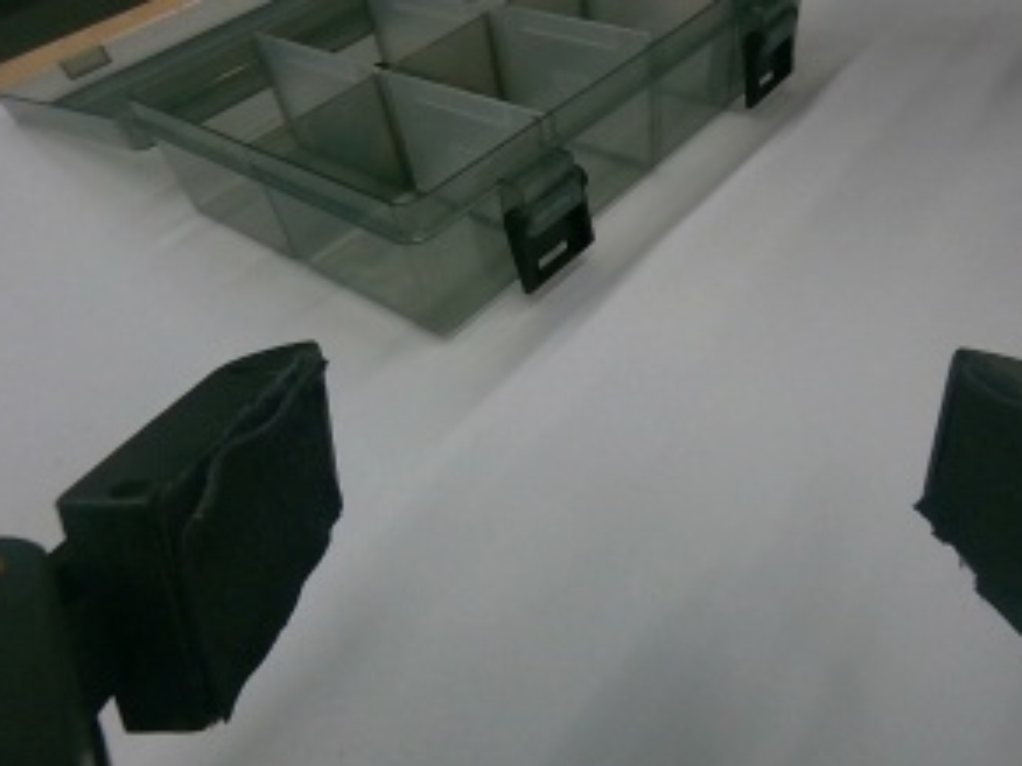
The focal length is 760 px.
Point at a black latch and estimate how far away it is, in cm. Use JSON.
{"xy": [547, 211], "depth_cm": 19.3}
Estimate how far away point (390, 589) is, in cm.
15.4
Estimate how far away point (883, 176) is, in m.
0.234
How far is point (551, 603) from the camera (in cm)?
14.9
